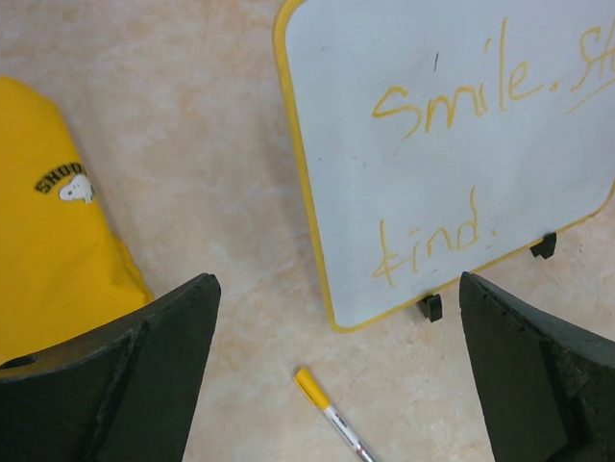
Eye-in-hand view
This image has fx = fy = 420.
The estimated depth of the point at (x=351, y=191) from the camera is 29cm.
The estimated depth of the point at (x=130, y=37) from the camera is 48cm.
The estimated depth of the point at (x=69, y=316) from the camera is 35cm.
